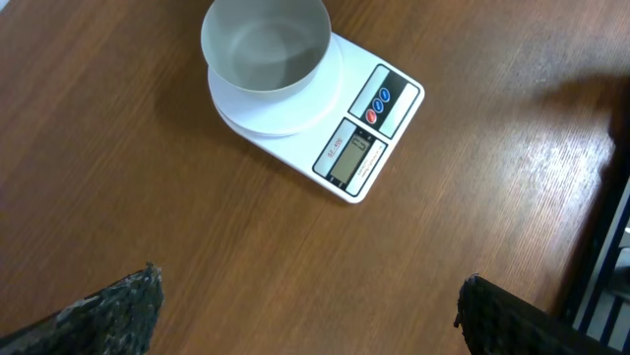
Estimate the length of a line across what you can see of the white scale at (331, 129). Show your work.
Real span ≈ 15.1 cm
Edges: (273, 155), (344, 40)
Apparent span = √((344 - 273)² + (155 - 40)²) = 135 px
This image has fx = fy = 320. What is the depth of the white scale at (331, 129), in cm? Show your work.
Depth = focal length × real span / apparent span = 320 × 15.1 / 135 = 35.8 cm
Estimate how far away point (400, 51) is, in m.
0.38
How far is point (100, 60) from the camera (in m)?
0.39
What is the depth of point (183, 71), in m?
0.38
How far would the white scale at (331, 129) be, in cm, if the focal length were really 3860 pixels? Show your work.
Depth = focal length × real span / apparent span = 3860 × 15.1 / 135 = 431.7 cm
